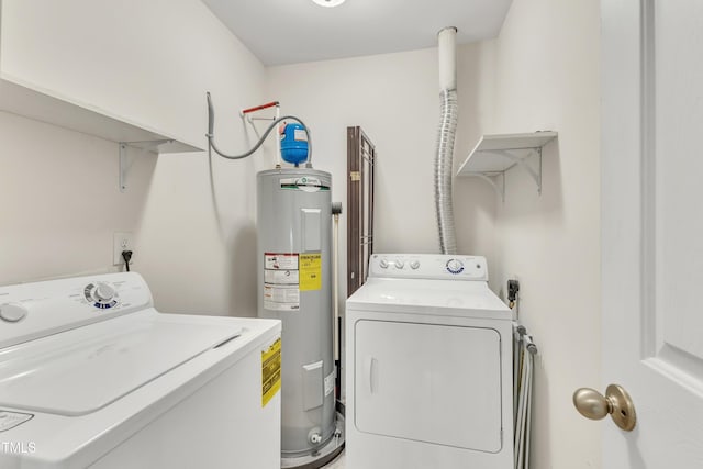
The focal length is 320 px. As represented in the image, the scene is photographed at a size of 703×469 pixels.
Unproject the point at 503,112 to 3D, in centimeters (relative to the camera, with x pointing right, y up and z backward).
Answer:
(97, 78, -203)

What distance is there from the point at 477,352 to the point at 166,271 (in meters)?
1.49

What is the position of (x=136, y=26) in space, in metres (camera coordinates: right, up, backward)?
(-0.94, 0.91, -1.39)

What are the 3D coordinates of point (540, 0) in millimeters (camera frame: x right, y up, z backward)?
(830, 1025, -1393)

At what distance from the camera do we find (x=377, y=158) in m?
2.47

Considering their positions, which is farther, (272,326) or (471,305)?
(471,305)

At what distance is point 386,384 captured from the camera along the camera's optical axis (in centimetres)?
150

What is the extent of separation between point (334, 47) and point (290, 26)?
1.21ft

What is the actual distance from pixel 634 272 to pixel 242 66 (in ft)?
8.16

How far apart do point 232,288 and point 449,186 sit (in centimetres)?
160

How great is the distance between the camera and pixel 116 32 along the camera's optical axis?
4.27 feet

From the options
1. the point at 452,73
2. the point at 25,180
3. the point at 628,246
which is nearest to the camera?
the point at 628,246

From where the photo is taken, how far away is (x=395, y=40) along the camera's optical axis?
7.36 feet

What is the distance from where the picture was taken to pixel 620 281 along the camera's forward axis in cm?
54

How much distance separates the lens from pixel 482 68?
2287mm

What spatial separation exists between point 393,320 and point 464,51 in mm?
2023

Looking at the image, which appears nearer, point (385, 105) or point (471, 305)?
point (471, 305)

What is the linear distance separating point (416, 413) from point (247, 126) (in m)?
2.11

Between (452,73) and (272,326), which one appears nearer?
(272,326)

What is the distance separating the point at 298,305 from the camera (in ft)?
5.88

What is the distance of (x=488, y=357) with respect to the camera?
1.39 meters

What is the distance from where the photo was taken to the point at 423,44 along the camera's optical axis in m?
2.30

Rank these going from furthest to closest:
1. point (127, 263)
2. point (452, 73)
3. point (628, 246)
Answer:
point (452, 73), point (127, 263), point (628, 246)
